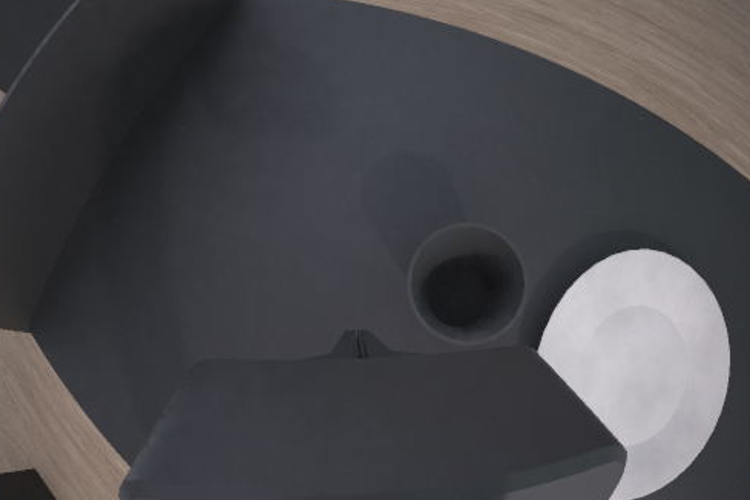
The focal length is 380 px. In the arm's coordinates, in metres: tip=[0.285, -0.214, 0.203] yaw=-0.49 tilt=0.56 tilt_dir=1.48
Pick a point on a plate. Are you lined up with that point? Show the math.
Plate: at (643, 361)
Where the gripper would land: (392, 340)
Gap right in the image ≈ 0.244 m
Gap up in the image ≈ -0.049 m
Image right, in the arm's axes = (cos(yaw), sin(yaw)) = (cos(-0.49), sin(-0.49)) = (0.882, -0.471)
Image up, in the arm's axes = (-sin(yaw), cos(yaw)) = (0.471, 0.882)
Move = gap right * image right + gap up * image up = 0.244 * (0.882, -0.471) + (-0.049) * (0.471, 0.882) = (0.192, -0.158) m
Target = tip + move = (0.285, -0.214) + (0.192, -0.158) = (0.477, -0.372) m
Distance to move = sqrt(0.192^2 + (-0.158)^2) = 0.249 m
Lined up (within 0.02 m)? 0.249 >= 0.02, so no
